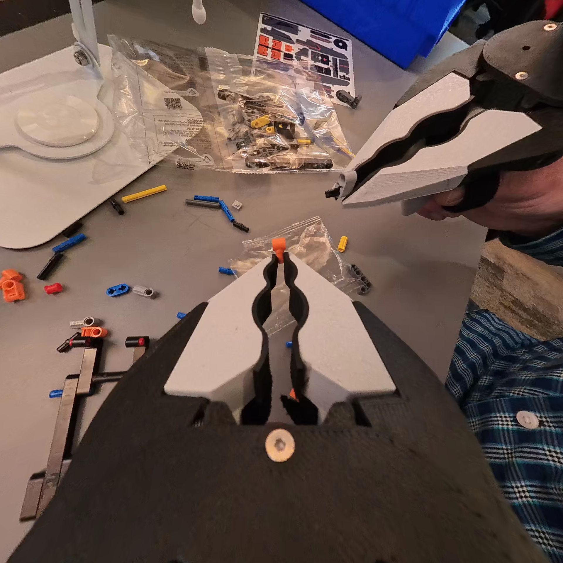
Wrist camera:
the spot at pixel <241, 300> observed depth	9.6 centimetres
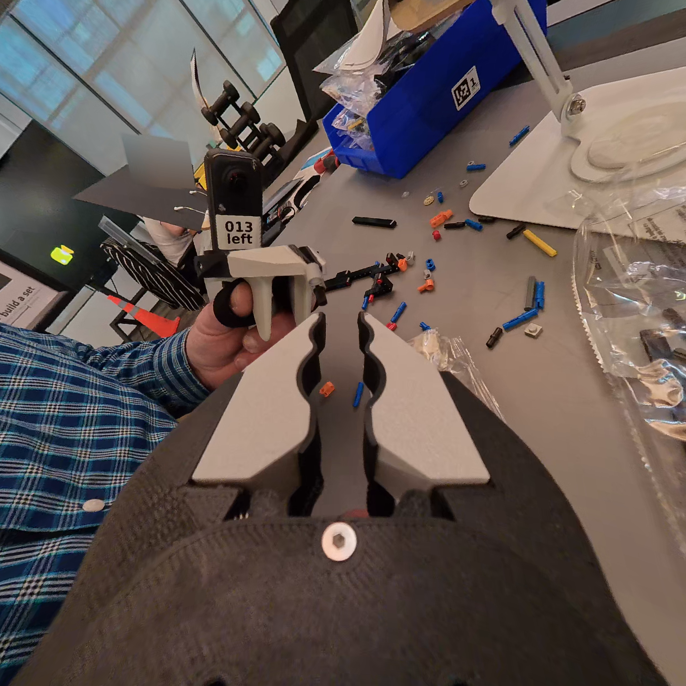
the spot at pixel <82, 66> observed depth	332.8 centimetres
